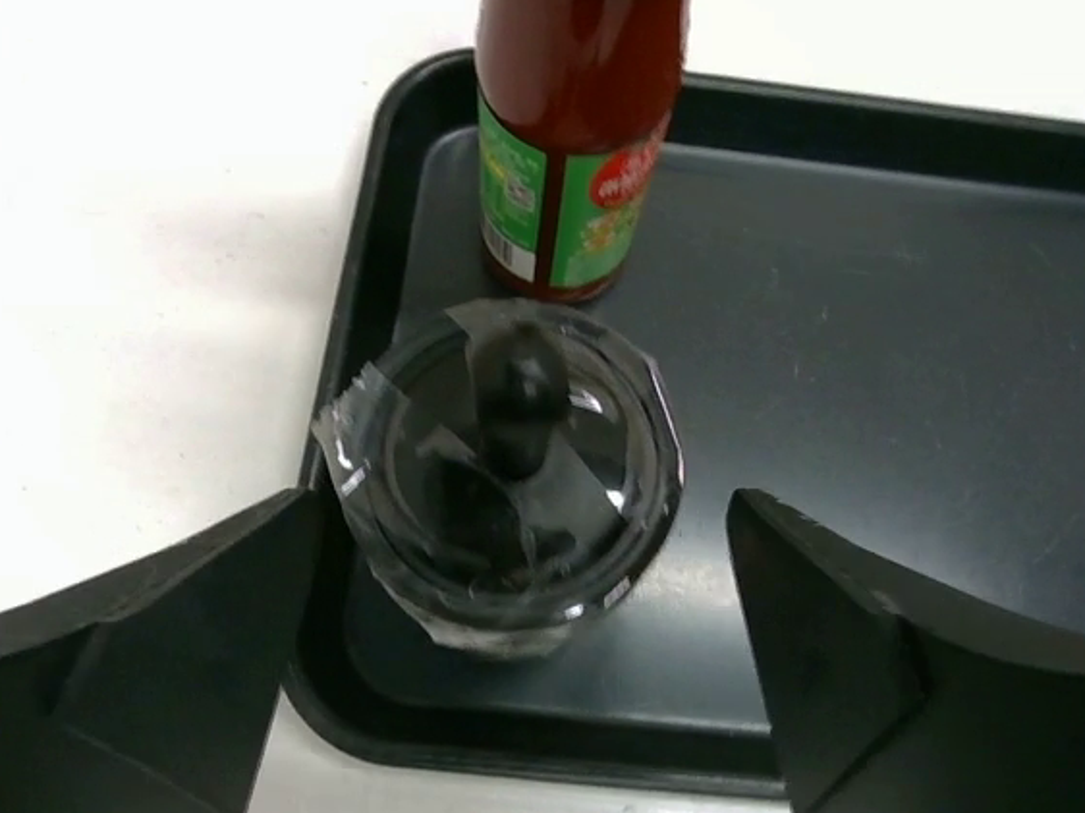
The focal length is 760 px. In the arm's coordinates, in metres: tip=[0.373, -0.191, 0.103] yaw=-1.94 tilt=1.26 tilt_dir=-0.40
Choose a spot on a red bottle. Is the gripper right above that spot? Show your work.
Red bottle: pixel (582, 37)
Going straight down, the gripper lands at: (519, 507)
Gap right in the picture ≈ 0.010 m
Gap up in the picture ≈ 0.095 m
Picture right, in the arm's axes = (cos(yaw), sin(yaw)) = (cos(-1.94), sin(-1.94)) = (-0.361, -0.933)
Picture up, in the arm's axes = (-sin(yaw), cos(yaw)) = (0.933, -0.361)
Move = gap right * picture right + gap up * picture up = 0.010 * (-0.361, -0.933) + 0.095 * (0.933, -0.361) = (0.085, -0.044) m
New position = tip + move = (0.373, -0.191) + (0.085, -0.044) = (0.458, -0.235) m
Distance to move = sqrt(0.085^2 + (-0.044)^2) = 0.096 m
Lined up (within 0.02 m)? 0.096 >= 0.02, so no
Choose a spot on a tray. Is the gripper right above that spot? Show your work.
Tray: pixel (890, 298)
Going straight down, the gripper lands at: (519, 507)
Gap right in the picture ≈ 0.143 m
Gap up in the picture ≈ 0.106 m
Picture right, in the arm's axes = (cos(yaw), sin(yaw)) = (cos(-1.94), sin(-1.94)) = (-0.361, -0.933)
Picture up, in the arm's axes = (-sin(yaw), cos(yaw)) = (0.933, -0.361)
Move = gap right * picture right + gap up * picture up = 0.143 * (-0.361, -0.933) + 0.106 * (0.933, -0.361) = (0.047, -0.172) m
New position = tip + move = (0.373, -0.191) + (0.047, -0.172) = (0.420, -0.363) m
Distance to move = sqrt(0.047^2 + (-0.172)^2) = 0.178 m
Lined up (within 0.02 m)? 0.178 >= 0.02, so no
